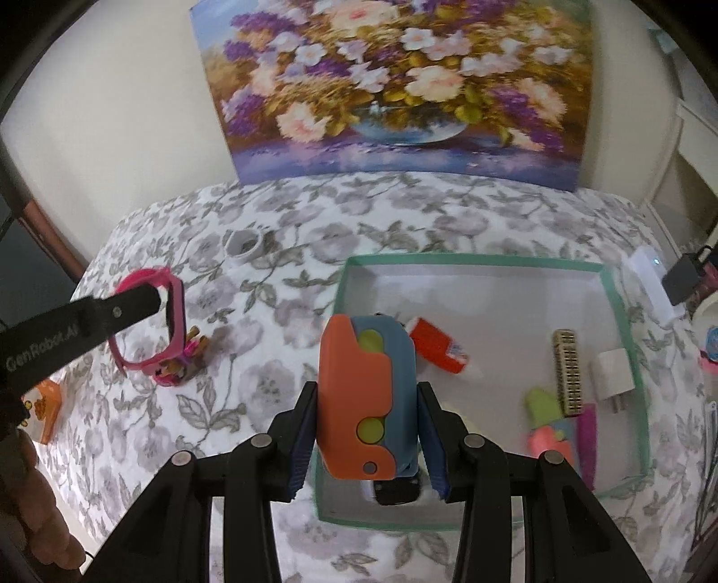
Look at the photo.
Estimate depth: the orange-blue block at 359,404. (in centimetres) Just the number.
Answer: 10.3
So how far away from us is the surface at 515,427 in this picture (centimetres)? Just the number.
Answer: 18.8
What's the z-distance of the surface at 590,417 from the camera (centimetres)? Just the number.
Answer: 16.7
